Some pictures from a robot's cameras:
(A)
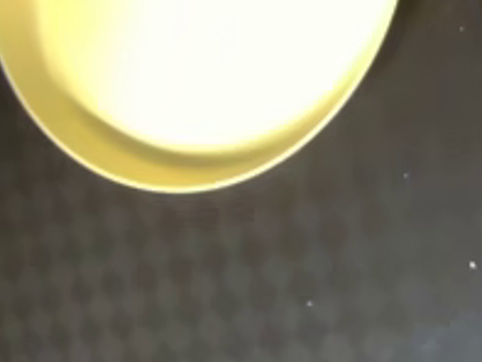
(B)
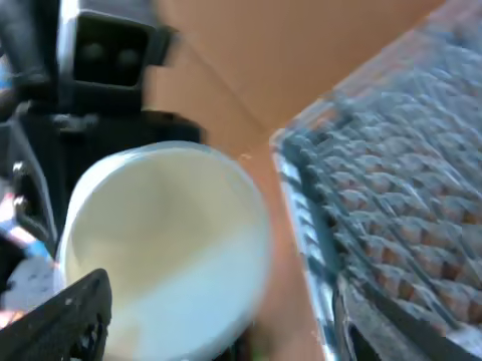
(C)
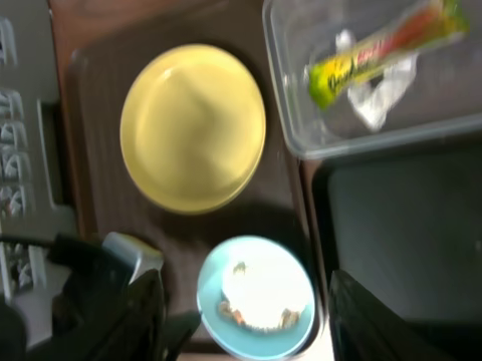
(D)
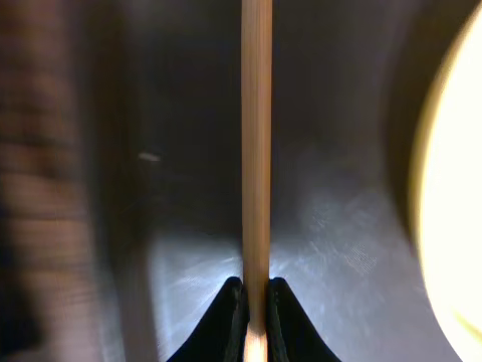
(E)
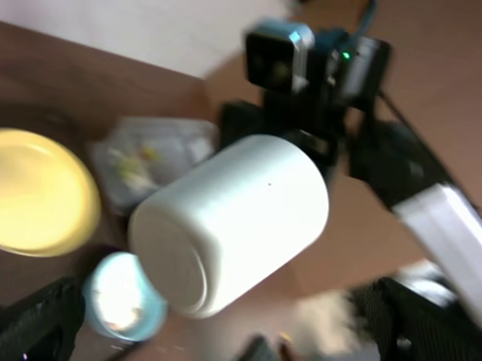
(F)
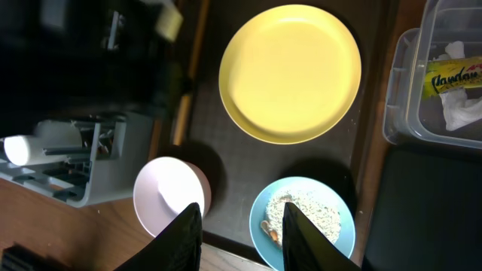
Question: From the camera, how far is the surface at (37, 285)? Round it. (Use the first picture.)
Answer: 37 cm

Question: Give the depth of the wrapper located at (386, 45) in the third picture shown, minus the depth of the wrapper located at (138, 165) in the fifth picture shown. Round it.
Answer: -31 cm

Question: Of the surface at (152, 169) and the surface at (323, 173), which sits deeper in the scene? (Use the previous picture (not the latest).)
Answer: the surface at (152, 169)

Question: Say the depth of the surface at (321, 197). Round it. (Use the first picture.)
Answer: 29 cm

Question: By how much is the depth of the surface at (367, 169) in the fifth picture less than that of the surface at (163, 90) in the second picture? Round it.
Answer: 54 cm

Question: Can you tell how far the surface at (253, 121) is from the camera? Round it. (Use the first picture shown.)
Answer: 31 cm

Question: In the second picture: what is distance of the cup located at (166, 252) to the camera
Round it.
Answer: 12 cm

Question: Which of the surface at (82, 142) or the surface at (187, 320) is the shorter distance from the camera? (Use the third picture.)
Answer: the surface at (187, 320)

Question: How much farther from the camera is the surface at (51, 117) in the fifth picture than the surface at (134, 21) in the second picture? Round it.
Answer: 35 cm

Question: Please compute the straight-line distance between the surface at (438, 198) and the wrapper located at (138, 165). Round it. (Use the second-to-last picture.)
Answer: 45 cm

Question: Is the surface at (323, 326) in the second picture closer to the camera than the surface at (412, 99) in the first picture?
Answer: no

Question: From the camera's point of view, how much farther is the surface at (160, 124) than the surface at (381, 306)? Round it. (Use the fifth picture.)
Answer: 52 cm

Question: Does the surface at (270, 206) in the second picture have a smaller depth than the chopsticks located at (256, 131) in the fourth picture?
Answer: no

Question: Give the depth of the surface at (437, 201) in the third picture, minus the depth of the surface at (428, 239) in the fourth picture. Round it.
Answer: 17 cm

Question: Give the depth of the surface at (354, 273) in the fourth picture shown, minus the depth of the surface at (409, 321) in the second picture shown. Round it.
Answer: 5 cm

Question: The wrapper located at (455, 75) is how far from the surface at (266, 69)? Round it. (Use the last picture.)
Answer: 21 cm

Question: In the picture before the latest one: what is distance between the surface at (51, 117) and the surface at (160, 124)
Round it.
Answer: 19 cm

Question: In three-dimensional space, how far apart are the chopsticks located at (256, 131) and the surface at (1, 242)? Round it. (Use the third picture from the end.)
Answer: 9 cm

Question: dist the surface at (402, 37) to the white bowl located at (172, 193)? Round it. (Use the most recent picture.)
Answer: 38 cm

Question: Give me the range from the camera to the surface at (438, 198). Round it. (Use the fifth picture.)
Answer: 30 cm

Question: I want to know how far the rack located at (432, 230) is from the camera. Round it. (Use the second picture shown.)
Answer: 45 cm

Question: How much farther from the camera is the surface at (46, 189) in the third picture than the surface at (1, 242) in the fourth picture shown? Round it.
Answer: 31 cm

